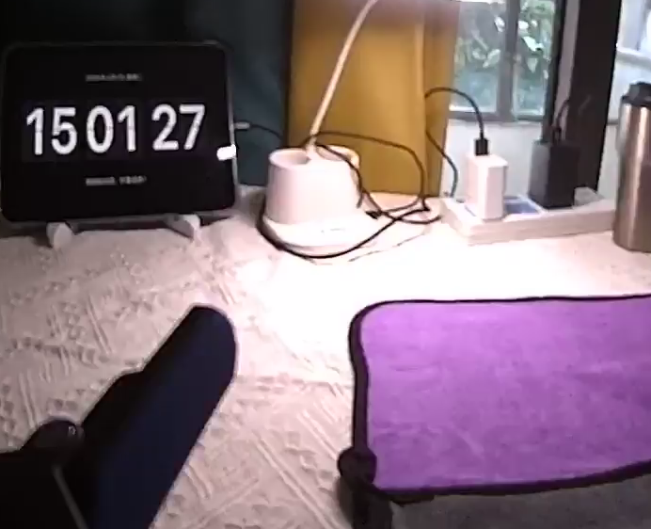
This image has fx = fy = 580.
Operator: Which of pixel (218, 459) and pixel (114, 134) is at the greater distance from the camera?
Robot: Pixel (114, 134).
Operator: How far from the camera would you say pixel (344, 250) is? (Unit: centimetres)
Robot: Around 51.3 cm.
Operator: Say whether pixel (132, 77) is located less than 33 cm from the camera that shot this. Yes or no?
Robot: No.
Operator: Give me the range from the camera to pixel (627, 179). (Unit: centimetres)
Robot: Around 50.4 cm.
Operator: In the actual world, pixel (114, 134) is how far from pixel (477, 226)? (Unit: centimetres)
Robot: Around 37.1 cm.
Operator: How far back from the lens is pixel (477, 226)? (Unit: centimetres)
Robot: Around 54.3 cm.
